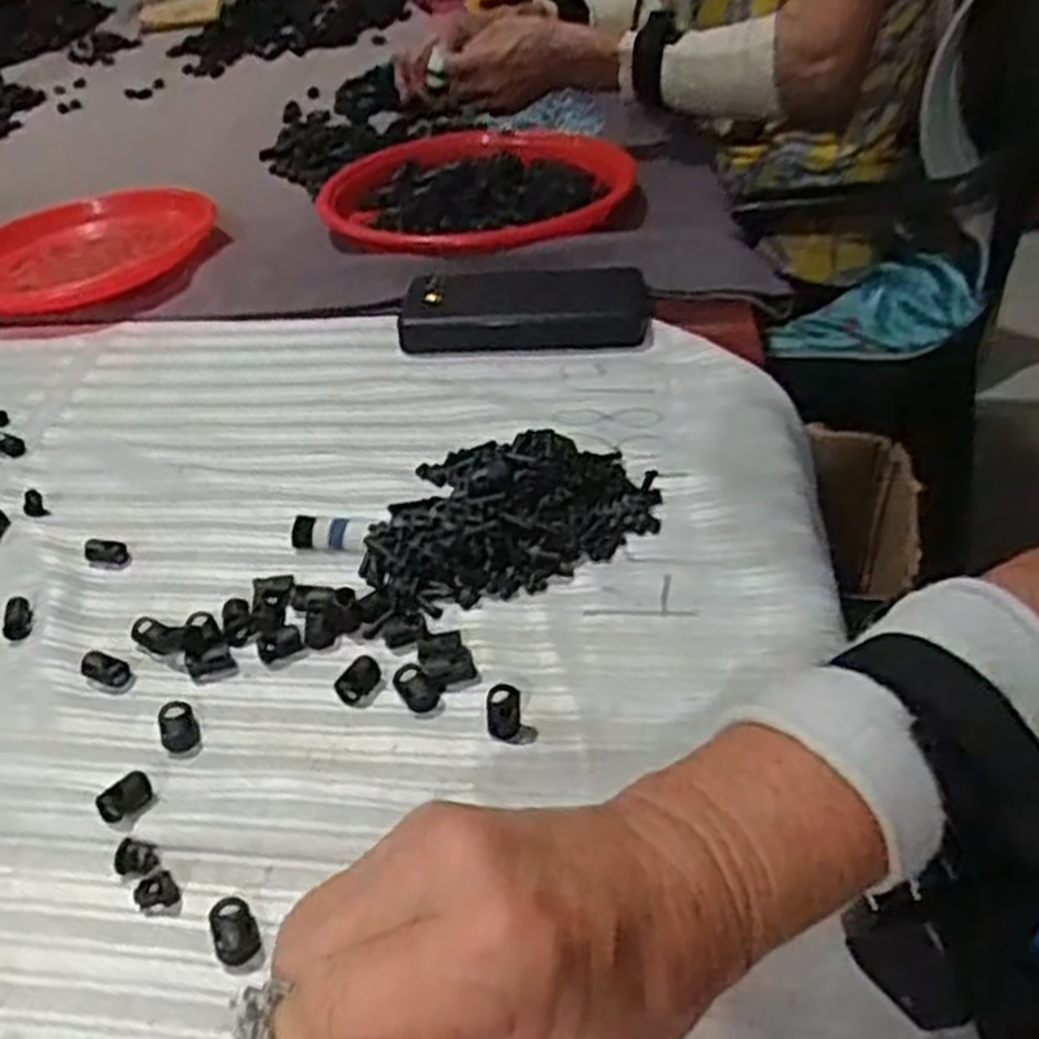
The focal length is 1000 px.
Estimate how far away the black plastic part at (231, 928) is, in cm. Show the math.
Edges: (234, 896), (234, 969)
Actual size ≈ 2.4 cm
Size in the image = 969 − 896 = 73 px
Distance = focal length × actual size ÷ size in the image = 1000 × 2.4 ÷ 73 = 32.9 cm
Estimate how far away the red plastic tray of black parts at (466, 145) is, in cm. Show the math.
Edges: (319, 191), (634, 191)
Actual size ≈ 22.3 cm
Size in the image = 634 − 319 = 315 px
Distance = focal length × actual size ÷ size in the image = 1000 × 22.3 ÷ 315 = 70.8 cm
